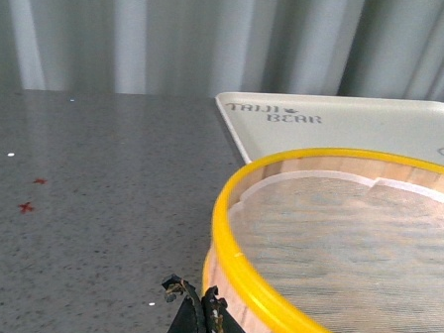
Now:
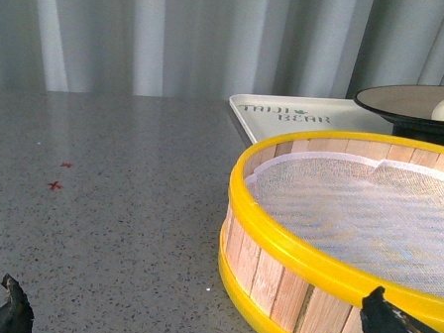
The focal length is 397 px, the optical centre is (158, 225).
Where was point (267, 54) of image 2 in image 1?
[255, 48]
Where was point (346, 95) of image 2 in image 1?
[337, 90]
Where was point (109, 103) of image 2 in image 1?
[89, 103]
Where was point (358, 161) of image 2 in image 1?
[352, 179]
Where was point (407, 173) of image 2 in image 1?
[404, 193]
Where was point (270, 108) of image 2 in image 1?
[258, 107]
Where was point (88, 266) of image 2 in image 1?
[59, 310]
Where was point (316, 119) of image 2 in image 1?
[307, 119]
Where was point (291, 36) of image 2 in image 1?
[281, 29]
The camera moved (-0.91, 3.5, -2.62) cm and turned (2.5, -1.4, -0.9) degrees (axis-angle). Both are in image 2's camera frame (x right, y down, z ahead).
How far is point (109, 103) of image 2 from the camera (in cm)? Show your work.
In image 1: (89, 103)
Lens distortion: small
With the camera's turn undone = (89, 103) rotated by (-2.5, 1.4, 0.9) degrees = (101, 121)
Shift in y = 121 - 103 = 18 px
Pixels from centre = 121 - 225 = -104 px
Depth = (focal length · move down - pixels from centre · move ahead) / shift = (397 · 3.5 - (-104) · (-2.62)) / 18 = (1389.5 - 272.48) / 18 = 1117.02 / 18 = 62.1 cm
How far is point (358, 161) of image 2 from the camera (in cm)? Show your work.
In image 1: (352, 179)
Lens distortion: small
With the camera's turn undone = (352, 179) rotated by (-2.5, 1.4, 0.9) degrees = (364, 199)
Shift in y = 199 - 161 = 38 px
Pixels from centre = 199 - 225 = -26 px
Depth = (focal length · move down - pixels from centre · move ahead) / shift = (397 · 3.5 - (-26) · (-2.62)) / 38 = (1389.5 - 68.12) / 38 = 1321.38 / 38 = 34.8 cm
